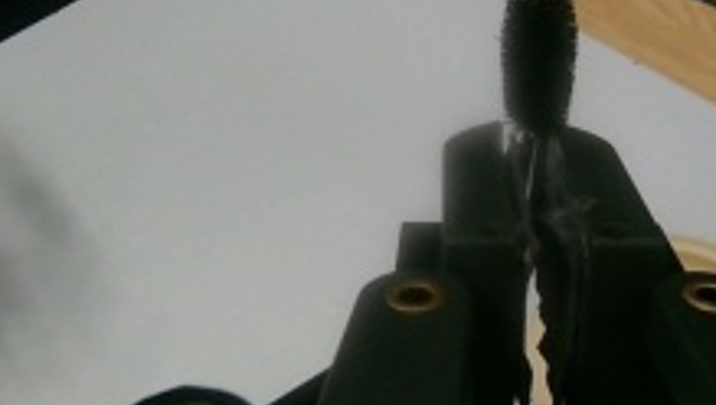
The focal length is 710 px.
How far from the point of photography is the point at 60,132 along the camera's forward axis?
20.78 inches

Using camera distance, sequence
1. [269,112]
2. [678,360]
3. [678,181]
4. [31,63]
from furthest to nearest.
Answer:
[31,63] > [269,112] > [678,181] > [678,360]

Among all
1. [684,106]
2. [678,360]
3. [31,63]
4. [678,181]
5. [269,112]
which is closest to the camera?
[678,360]

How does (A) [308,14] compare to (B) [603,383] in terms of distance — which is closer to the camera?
(B) [603,383]

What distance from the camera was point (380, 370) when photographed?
0.209ft

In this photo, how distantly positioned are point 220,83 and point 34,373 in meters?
0.220

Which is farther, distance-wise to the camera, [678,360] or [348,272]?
[348,272]

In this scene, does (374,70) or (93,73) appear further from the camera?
(93,73)

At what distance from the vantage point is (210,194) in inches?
18.19

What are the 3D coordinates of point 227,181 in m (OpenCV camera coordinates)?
(-0.081, -0.014, 0.465)

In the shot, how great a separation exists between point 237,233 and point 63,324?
0.107 m

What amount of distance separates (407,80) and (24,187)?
0.264 metres

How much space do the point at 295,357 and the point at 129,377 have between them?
0.298 ft

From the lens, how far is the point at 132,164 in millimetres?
493

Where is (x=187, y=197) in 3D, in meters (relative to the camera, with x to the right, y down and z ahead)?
(-0.104, -0.004, 0.464)

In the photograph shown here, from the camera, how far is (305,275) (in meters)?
0.410

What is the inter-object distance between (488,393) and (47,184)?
1.553ft

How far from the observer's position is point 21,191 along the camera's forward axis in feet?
1.646

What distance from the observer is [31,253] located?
468 millimetres

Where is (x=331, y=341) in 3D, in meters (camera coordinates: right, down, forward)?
(-0.012, 0.072, 0.384)

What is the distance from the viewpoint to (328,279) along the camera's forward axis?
405mm

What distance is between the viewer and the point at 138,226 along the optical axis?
45.9 cm

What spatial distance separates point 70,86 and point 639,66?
411 mm
